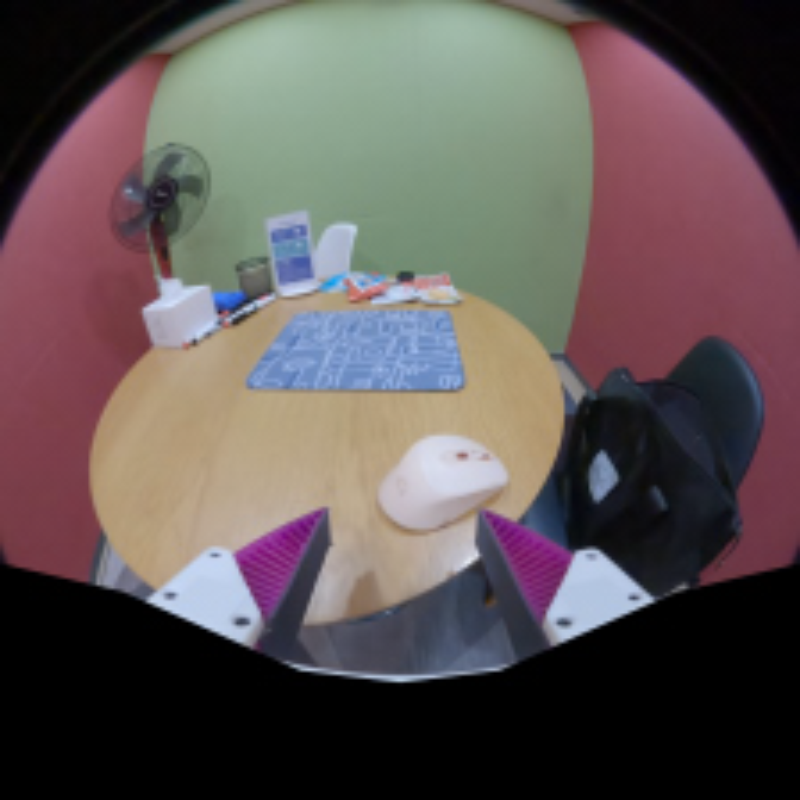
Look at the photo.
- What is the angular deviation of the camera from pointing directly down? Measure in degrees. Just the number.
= 51
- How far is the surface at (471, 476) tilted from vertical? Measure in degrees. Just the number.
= 57
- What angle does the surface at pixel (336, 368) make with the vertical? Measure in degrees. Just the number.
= 89
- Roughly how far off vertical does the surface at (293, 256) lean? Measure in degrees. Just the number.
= 5
